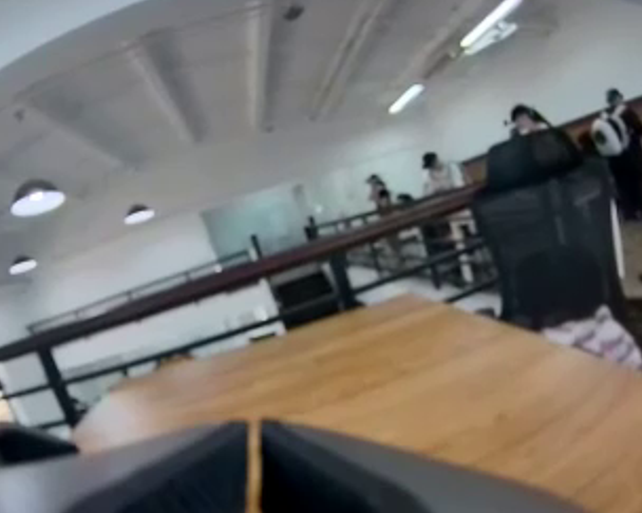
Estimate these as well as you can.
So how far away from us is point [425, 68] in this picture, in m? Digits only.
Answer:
5.404
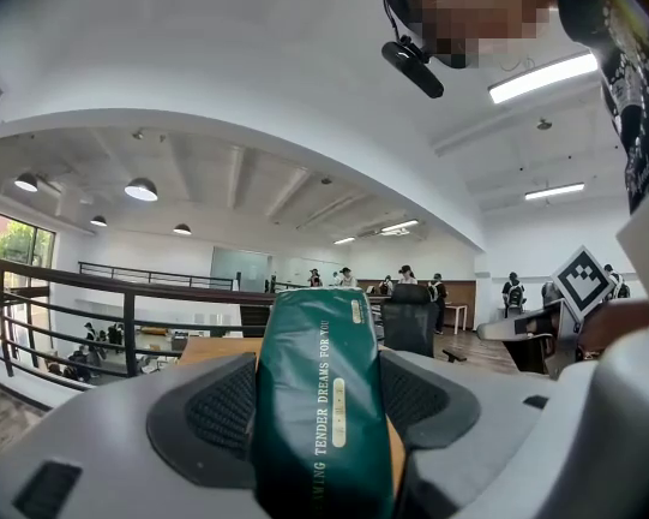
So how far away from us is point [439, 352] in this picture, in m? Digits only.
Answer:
2.840
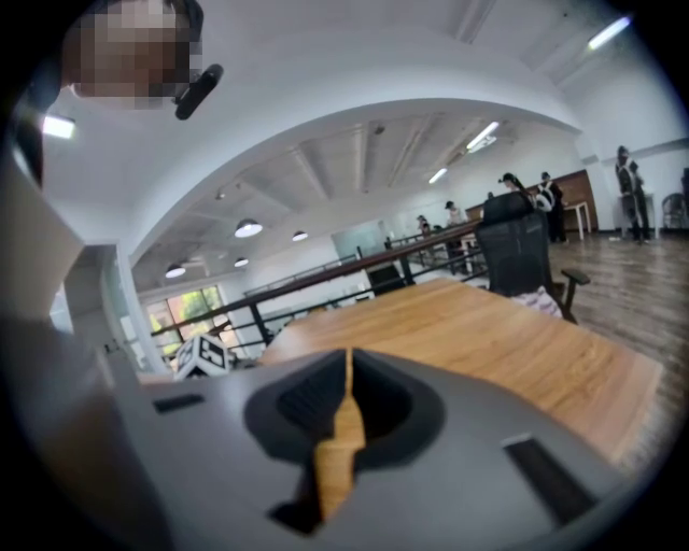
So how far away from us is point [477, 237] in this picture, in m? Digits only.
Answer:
0.946
